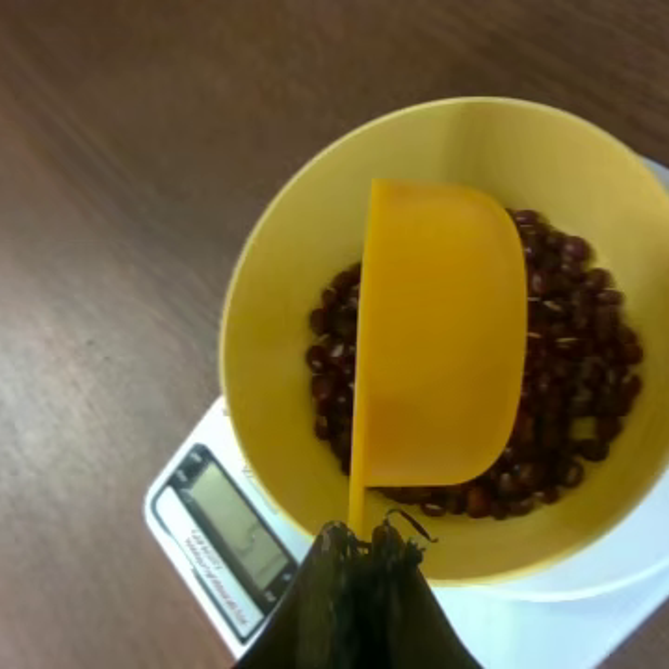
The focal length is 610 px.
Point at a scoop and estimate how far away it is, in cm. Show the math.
Pixel: (443, 307)
Edge pixels: (433, 484), (449, 185)
Size in the image = √((449 - 433)² + (484 - 185)²) = 299 px
Actual size ≈ 5.5 cm
Distance from the camera = focal length × actual size / size in the image = 610 × 5.5 / 299 = 11.2 cm
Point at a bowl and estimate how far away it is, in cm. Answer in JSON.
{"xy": [517, 149], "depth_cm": 16.1}
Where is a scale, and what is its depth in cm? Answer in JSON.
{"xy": [550, 619], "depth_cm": 17.6}
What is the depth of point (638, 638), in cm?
18.6
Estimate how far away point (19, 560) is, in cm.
28.3
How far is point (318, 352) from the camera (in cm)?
18.7
